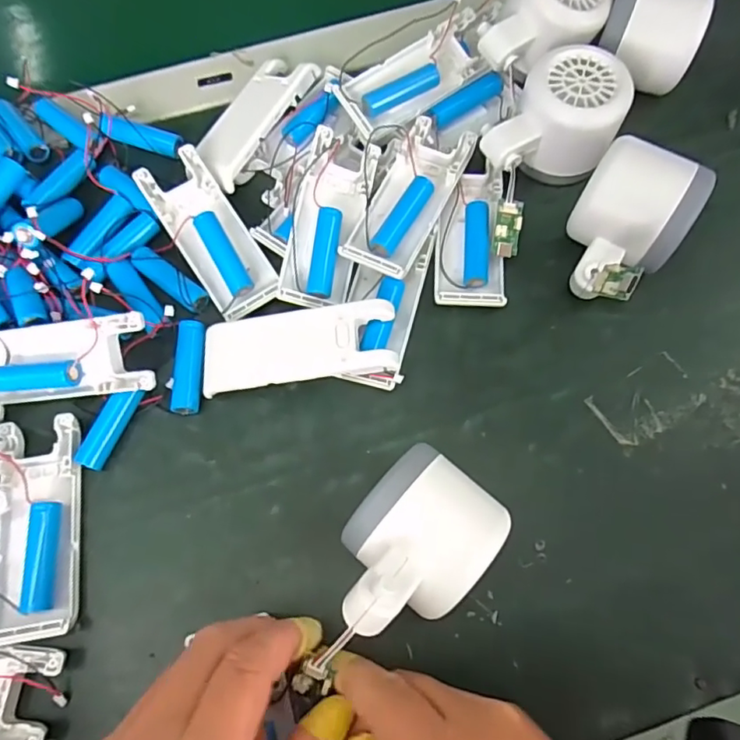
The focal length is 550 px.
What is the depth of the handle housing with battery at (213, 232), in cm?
31.7
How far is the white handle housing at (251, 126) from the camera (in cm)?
34.8
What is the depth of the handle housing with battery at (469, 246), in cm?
32.4
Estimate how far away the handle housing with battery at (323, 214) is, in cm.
31.6
